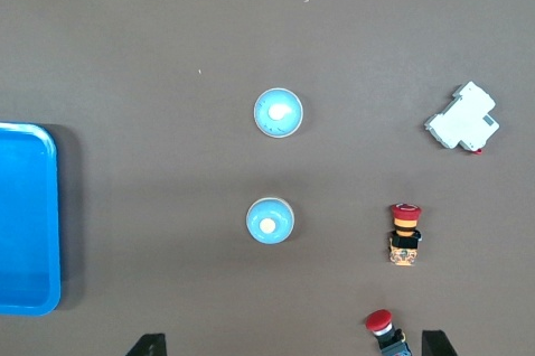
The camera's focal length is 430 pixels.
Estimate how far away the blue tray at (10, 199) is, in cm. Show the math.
Actual size ≈ 26.4 cm
Opposite edges: (11, 123), (11, 314)
Size in pixels = 314 − 123 = 191 px
Distance from the camera = focal length × actual size ÷ size in pixels = 430 × 26.4 ÷ 191 = 59.4 cm
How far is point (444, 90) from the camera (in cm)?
56.5
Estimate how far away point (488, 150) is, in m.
0.572
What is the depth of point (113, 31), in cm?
57.1
